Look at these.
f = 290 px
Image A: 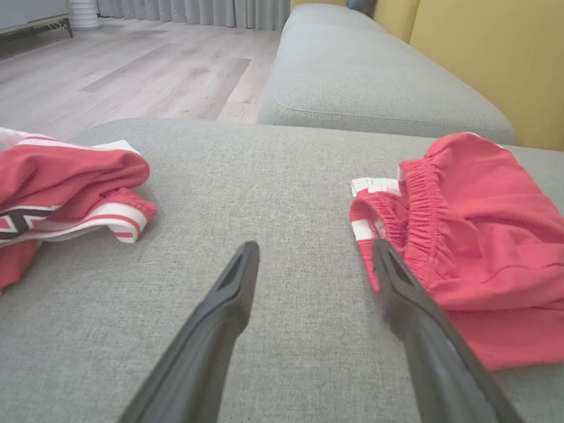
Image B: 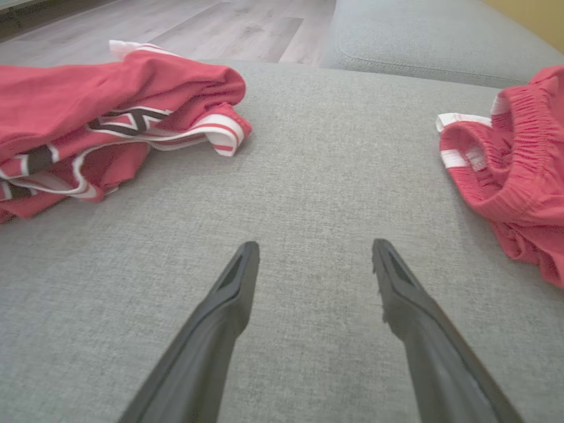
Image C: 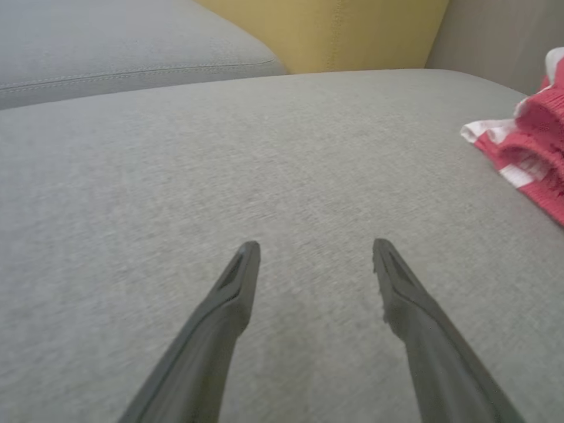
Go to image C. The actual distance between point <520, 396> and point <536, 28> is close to 67 cm.
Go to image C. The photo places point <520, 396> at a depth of 9 cm.
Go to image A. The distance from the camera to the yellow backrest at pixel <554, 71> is 52 cm.
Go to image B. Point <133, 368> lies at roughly 13 cm from the camera.
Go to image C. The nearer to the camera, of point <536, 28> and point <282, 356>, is point <282, 356>.
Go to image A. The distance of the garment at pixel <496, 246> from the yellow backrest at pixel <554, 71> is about 64 cm.
